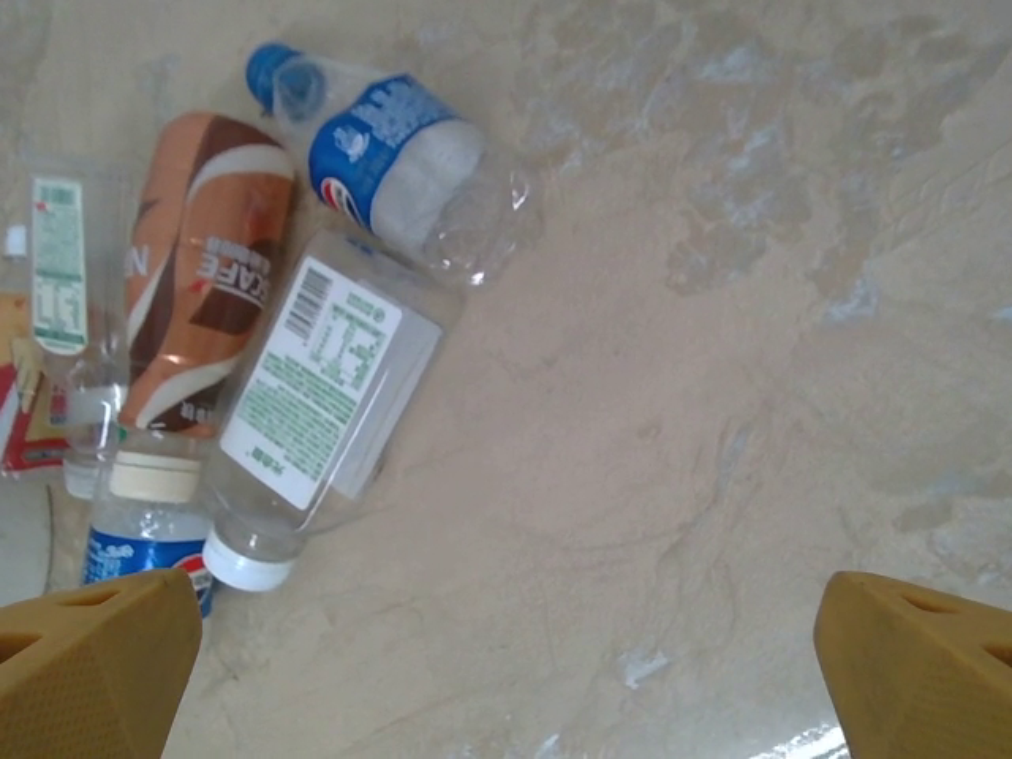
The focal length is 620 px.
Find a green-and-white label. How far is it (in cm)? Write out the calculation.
Location: (286, 430)
Edges: (263, 483), (356, 283)
Size in pixels = √((356 - 263)² + (483 - 283)²) = 221 px
True size ≈ 9.2 cm
Distance = focal length × true size / size in pixels = 620 × 9.2 / 221 = 25.8 cm
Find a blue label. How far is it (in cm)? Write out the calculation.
Location: (359, 143)
Edges: (328, 203), (418, 84)
Size in pixels = √((418 - 328)² + (203 - 84)²) = 149 px
True size ≈ 6.1 cm
Distance = focal length × true size / size in pixels = 620 × 6.1 / 149 = 25.4 cm
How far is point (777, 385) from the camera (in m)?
0.232
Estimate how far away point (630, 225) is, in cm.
25.2
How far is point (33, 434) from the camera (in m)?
0.306
